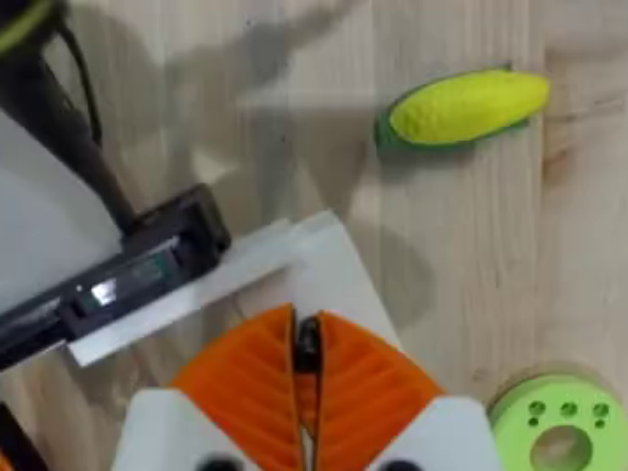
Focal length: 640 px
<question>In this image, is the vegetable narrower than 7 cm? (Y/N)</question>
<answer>Y</answer>
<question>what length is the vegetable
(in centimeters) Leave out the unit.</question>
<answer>9.1</answer>
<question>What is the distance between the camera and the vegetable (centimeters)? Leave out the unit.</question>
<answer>33.5</answer>
